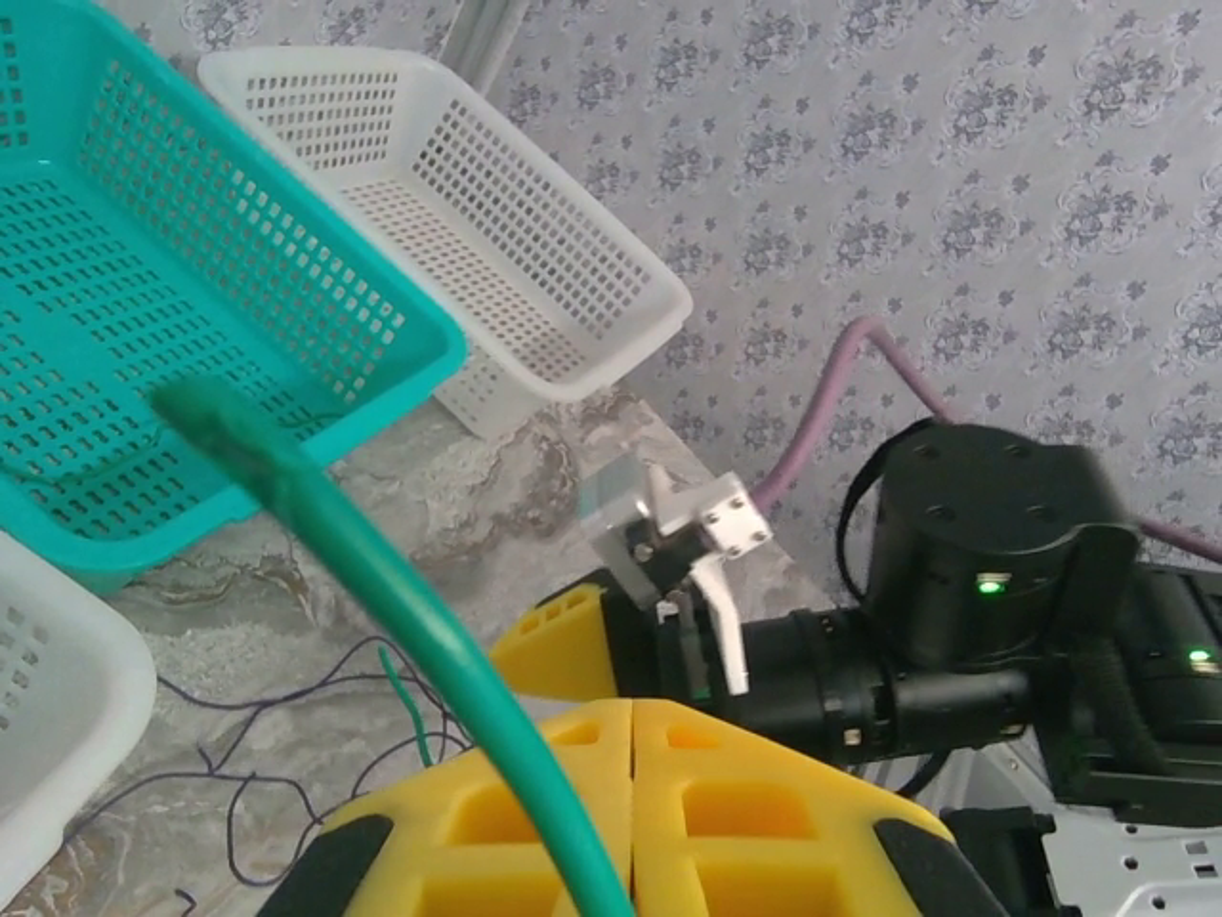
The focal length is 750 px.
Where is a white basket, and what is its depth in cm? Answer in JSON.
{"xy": [562, 300], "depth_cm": 71.1}
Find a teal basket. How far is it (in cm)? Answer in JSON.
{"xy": [167, 256], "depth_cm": 50.4}
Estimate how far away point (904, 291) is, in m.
0.64
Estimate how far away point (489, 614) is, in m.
0.48
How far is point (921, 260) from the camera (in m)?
0.62
